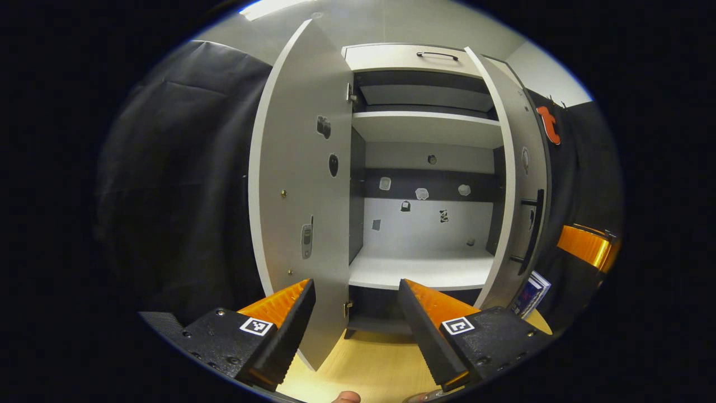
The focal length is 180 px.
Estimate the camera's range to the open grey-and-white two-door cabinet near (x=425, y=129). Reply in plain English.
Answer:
From where the picture was taken, the open grey-and-white two-door cabinet near (x=425, y=129) is about 0.440 meters away.
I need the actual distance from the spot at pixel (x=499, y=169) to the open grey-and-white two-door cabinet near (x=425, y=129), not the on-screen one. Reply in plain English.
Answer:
In the real scene, the spot at pixel (x=499, y=169) and the open grey-and-white two-door cabinet near (x=425, y=129) are separated by 0.334 meters, point to point.
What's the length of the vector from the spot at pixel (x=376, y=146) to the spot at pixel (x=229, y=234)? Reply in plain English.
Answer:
The segment joining the spot at pixel (x=376, y=146) and the spot at pixel (x=229, y=234) has a length of 0.675 meters.
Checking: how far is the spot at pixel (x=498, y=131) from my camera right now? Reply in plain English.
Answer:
In this image, the depth of the spot at pixel (x=498, y=131) is roughly 0.342 meters.
